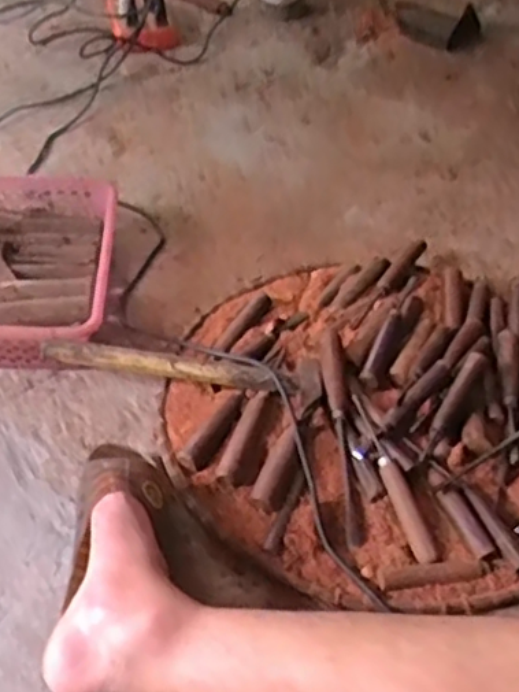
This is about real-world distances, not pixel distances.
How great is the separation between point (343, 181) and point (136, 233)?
11.80 inches

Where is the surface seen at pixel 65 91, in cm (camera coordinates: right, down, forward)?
(-29.9, -38.9, 127.6)

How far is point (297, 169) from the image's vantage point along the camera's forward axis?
1189 mm

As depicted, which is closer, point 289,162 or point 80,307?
point 80,307

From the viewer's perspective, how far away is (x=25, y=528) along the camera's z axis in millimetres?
785

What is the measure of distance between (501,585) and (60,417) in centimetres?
48.7

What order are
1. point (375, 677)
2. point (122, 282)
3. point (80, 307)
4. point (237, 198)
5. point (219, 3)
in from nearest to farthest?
point (375, 677) → point (80, 307) → point (122, 282) → point (237, 198) → point (219, 3)

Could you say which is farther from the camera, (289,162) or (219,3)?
(219,3)

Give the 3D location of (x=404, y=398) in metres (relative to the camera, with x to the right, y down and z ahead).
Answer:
(0.154, 0.056, 0.876)

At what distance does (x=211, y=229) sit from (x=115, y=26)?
17.54 inches

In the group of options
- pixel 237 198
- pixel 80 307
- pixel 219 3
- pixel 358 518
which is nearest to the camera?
pixel 358 518

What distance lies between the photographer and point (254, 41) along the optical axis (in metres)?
1.362

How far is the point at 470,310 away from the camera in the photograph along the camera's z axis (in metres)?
0.981

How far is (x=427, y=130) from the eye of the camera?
123.5 cm

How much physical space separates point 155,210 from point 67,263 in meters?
0.187

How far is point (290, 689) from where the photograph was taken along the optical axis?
22.98 inches

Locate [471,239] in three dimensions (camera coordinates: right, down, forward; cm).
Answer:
(27.8, -13.9, 110.8)

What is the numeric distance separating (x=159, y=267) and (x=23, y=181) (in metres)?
0.209

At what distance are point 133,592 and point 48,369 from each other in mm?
364

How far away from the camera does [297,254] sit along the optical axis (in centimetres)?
108.9

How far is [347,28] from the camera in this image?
1.384 meters

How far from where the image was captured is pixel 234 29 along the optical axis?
4.541 ft

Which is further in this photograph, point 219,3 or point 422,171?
point 219,3
